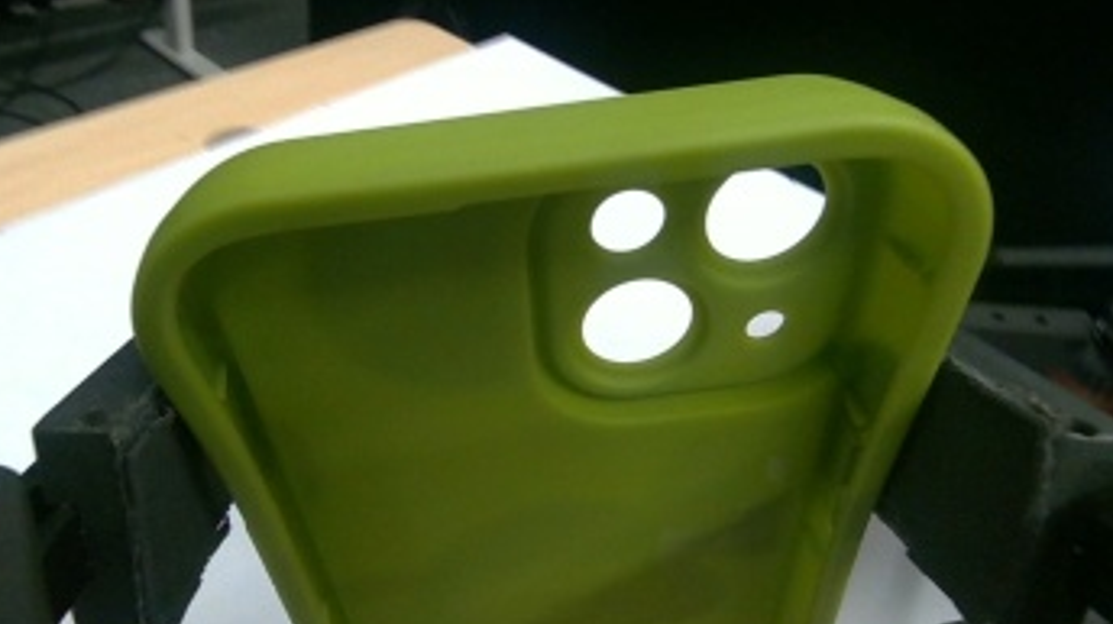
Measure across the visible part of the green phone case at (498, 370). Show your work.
True size ≈ 7.9 cm
Opposite edges: (153, 370), (933, 370)
Apparent size = 933 - 153 = 780 px
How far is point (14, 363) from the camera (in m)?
0.268
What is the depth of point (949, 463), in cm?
7.5
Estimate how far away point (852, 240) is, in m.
0.076
